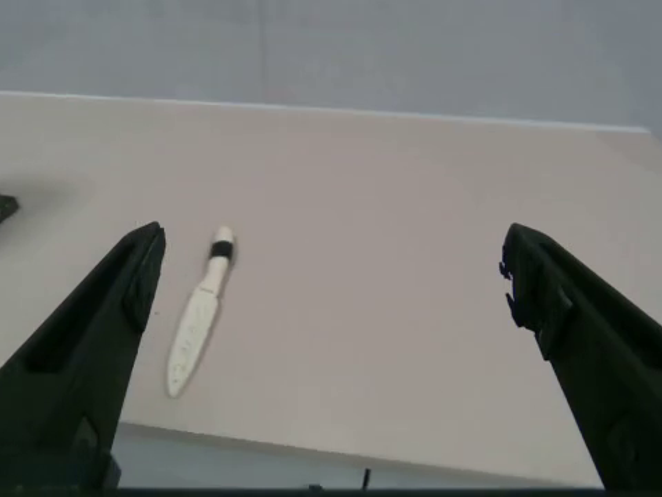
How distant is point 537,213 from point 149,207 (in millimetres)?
468

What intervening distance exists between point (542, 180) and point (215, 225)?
43.6 cm

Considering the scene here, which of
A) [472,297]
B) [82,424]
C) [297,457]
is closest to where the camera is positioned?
[82,424]

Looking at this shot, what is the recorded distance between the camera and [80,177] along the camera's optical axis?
581mm

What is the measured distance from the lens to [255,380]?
0.353m

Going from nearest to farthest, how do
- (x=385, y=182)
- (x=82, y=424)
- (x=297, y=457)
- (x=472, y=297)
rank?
(x=82, y=424)
(x=297, y=457)
(x=472, y=297)
(x=385, y=182)

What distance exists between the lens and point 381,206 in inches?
21.67

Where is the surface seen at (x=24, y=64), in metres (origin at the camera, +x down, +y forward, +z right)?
(-0.330, 0.766, -0.550)

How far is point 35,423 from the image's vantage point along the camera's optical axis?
0.062 m

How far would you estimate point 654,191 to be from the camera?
0.601 meters

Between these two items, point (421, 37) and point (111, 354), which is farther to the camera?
point (421, 37)

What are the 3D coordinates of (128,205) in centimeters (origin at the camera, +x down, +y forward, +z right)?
(-5.3, 53.3, -24.6)

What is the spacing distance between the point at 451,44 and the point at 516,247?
26.48 inches

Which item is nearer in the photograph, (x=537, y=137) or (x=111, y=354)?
(x=111, y=354)

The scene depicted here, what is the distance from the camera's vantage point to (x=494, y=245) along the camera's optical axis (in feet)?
1.636

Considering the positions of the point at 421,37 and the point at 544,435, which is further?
the point at 421,37

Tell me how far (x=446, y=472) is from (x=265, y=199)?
360mm

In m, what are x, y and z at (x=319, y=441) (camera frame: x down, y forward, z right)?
(0.137, 0.318, -0.009)

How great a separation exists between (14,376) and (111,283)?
1.10 inches

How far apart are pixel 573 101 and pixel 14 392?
0.847m

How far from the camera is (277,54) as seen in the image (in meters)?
0.729

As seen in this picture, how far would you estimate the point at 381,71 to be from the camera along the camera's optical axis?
2.414 ft

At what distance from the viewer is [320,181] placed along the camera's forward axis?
23.31 inches
